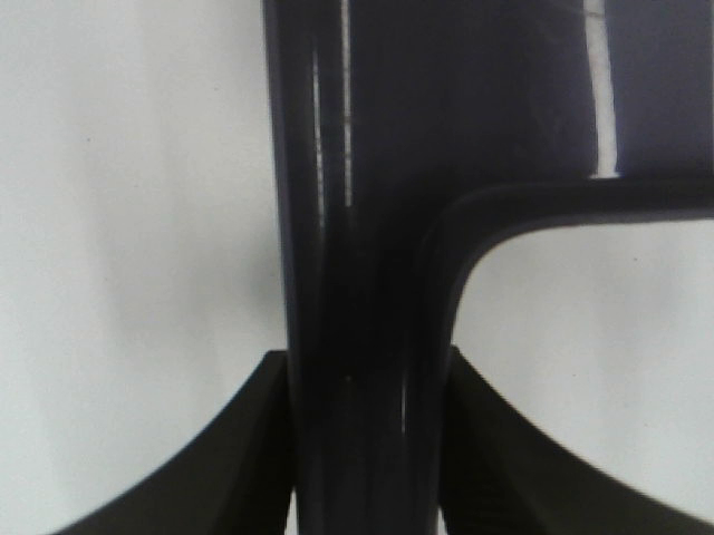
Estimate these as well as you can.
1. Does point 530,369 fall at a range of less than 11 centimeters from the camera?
nope
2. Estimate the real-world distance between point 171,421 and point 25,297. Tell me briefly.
The distance is about 6.4 centimeters.
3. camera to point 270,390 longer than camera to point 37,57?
nope
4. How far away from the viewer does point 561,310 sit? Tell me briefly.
Approximately 18.7 centimeters.
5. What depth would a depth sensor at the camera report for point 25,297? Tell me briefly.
Roughly 18.2 centimeters.
